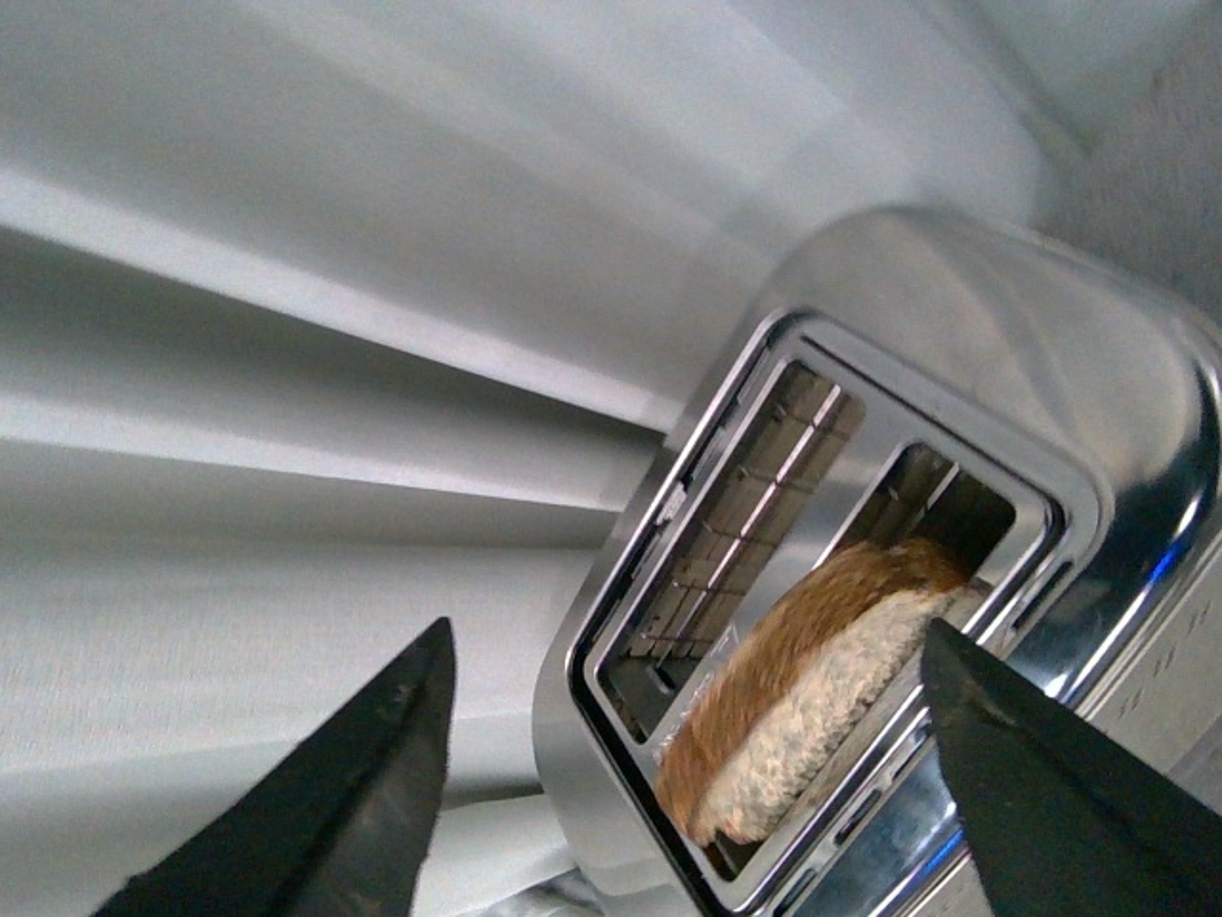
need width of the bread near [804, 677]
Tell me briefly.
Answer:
Looks like 3.7 cm.
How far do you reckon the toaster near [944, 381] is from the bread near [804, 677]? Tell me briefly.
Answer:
Close to 8.9 cm.
